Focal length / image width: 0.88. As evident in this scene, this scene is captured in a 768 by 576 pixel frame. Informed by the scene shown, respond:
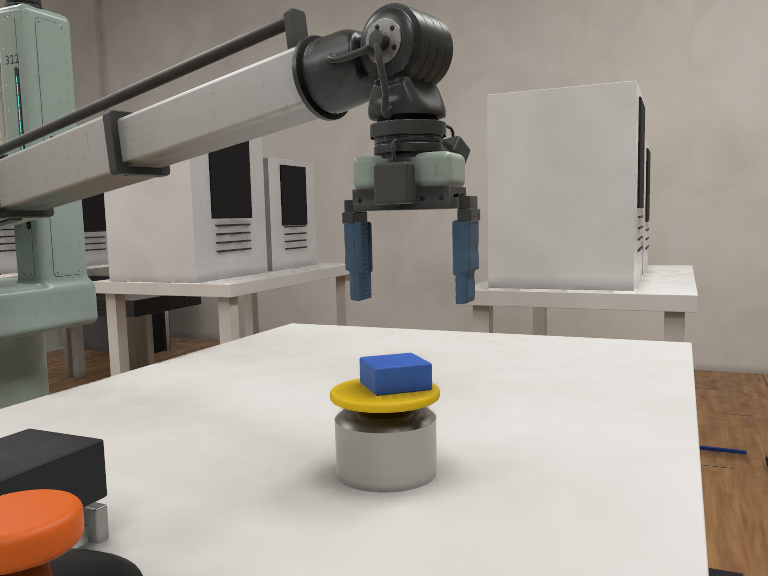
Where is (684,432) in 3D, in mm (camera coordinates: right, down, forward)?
(329, 158, 741)

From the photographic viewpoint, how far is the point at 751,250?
13.000ft

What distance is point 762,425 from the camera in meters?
3.061

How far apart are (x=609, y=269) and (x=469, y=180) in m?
2.619

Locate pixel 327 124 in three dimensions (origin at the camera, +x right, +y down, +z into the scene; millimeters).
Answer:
(-416, -1202, 4977)

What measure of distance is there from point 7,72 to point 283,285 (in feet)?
5.612

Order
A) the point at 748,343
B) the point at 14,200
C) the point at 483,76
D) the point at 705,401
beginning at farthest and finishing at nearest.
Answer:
the point at 483,76 > the point at 748,343 > the point at 705,401 > the point at 14,200

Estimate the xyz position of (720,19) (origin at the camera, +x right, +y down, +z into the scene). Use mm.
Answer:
(1939, -1547, 3900)

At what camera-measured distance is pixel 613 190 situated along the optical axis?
2.036m

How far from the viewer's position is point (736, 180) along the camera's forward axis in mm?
3955

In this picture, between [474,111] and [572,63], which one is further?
[474,111]

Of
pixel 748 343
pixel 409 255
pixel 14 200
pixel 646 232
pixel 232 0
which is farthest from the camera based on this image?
pixel 232 0

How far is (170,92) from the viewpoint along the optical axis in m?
5.514

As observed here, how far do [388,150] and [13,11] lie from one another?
3.280 feet

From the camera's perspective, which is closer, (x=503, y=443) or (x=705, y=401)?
(x=503, y=443)

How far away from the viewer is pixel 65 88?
1.303 metres

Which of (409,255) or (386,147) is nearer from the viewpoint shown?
(386,147)

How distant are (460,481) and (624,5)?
418.9 cm

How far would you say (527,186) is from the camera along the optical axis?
7.014 ft

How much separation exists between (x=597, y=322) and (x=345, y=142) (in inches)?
85.53

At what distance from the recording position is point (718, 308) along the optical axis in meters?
4.065

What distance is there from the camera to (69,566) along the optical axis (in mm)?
285

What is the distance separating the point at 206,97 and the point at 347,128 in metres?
4.286
